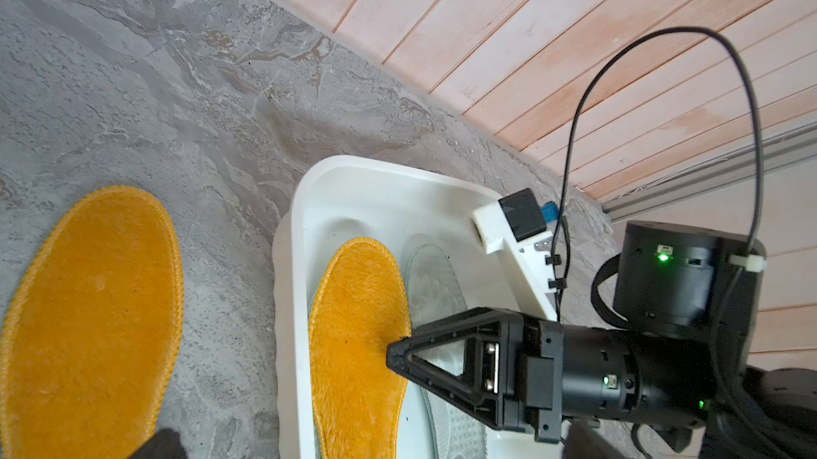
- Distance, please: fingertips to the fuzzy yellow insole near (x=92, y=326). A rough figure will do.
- 0.18 meters
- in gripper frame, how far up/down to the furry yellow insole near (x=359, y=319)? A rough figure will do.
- Down by 0.09 meters
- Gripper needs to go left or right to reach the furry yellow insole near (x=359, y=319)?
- Left
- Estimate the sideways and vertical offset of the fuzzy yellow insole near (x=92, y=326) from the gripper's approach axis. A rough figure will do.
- Left by 0.15 meters; down by 0.05 meters
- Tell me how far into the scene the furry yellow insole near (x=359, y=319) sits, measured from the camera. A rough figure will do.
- 0.27 meters
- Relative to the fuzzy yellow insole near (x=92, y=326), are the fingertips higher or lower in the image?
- Lower
